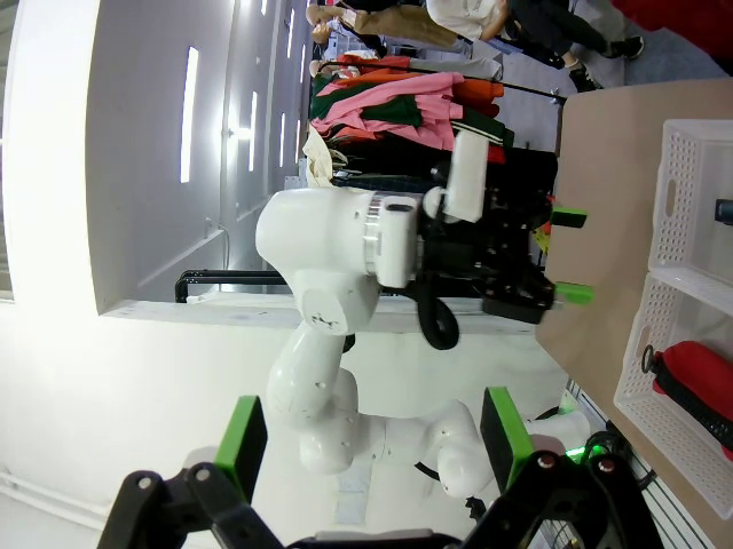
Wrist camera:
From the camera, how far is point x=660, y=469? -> 0.49 metres.
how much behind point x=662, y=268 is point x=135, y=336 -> 1.12 metres.
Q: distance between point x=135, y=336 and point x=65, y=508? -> 1.53 metres.
